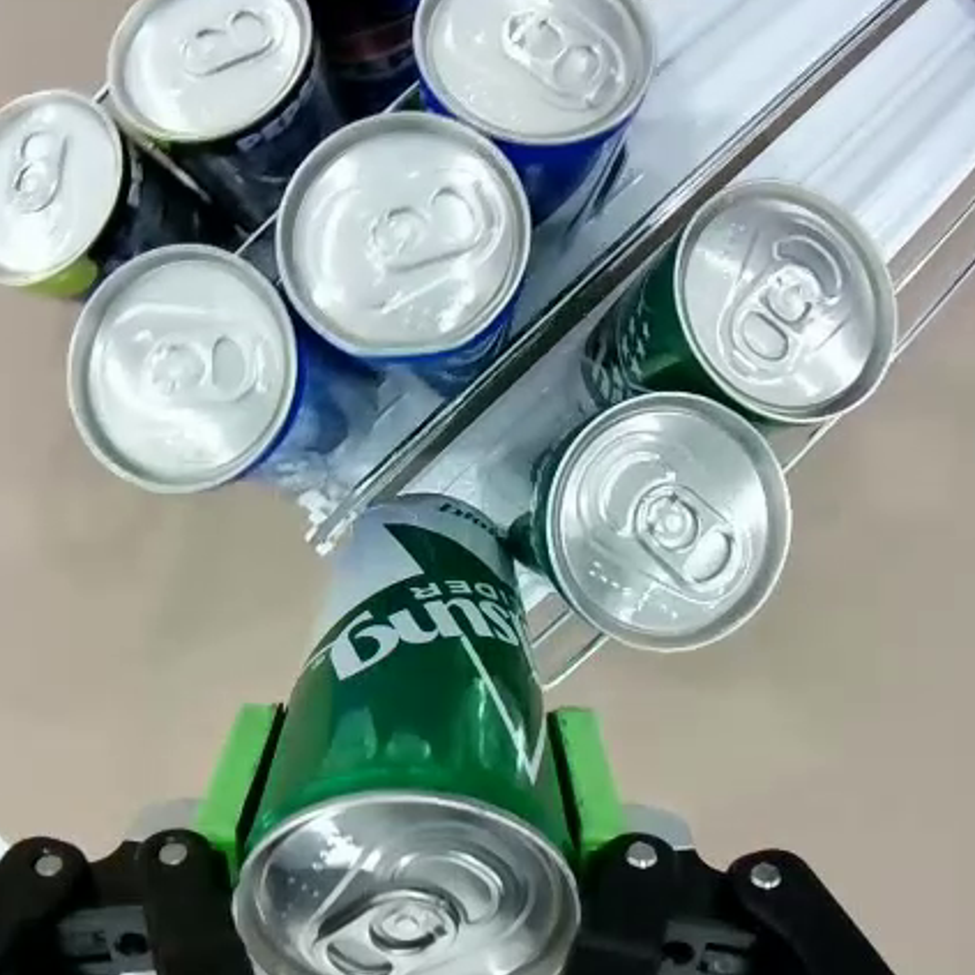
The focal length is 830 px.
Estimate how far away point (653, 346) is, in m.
0.183
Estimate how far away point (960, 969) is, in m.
0.304
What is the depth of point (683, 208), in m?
0.282
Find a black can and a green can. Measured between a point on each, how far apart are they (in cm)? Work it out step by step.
Black can: at (220, 84), depth ≈ 17.6 cm
Green can: at (409, 886), depth ≈ 9.9 cm
Difference in the image plane ≈ 15.7 cm
Depth difference = 17.6 − 9.9 = 7.7 cm
Total distance = √(difference in the image plane² + depth difference²) = √(15.7² + 7.7²) = 17.5 cm
